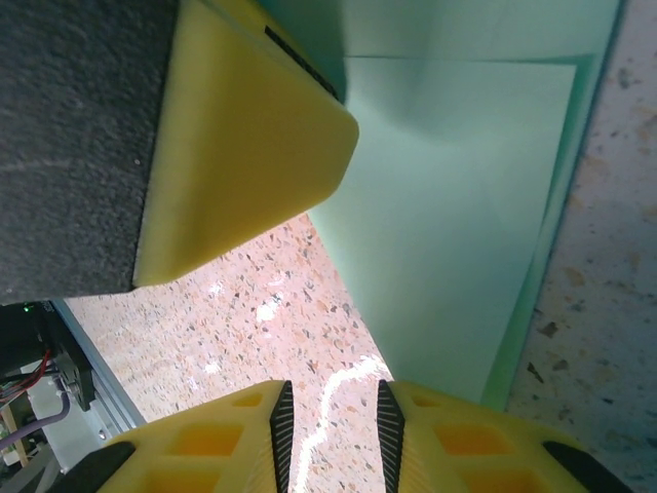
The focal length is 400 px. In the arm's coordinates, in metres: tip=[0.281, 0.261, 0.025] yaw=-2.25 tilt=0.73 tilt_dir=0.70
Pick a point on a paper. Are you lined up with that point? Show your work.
Paper: at (462, 205)
Where the gripper would land if it went straight down: (382, 363)
Offset right in the picture ~ 0.018 m
Offset up in the picture ~ 0.046 m
Picture right, in the arm's axes = (cos(yaw), sin(yaw)) = (cos(-2.25), sin(-2.25)) = (-0.628, -0.778)
Picture up, in the arm's axes = (-sin(yaw), cos(yaw)) = (0.778, -0.628)
Move = offset right * picture right + offset up * picture up = 0.018 * (-0.628, -0.778) + 0.046 * (0.778, -0.628) = (0.024, -0.043) m
New position = tip + move = (0.281, 0.261) + (0.024, -0.043) = (0.305, 0.218) m
Distance to move = sqrt(0.024**2 + (-0.043)**2) = 0.049 m
Lined up (within 0.02 m)? 0.049 >= 0.02, so no
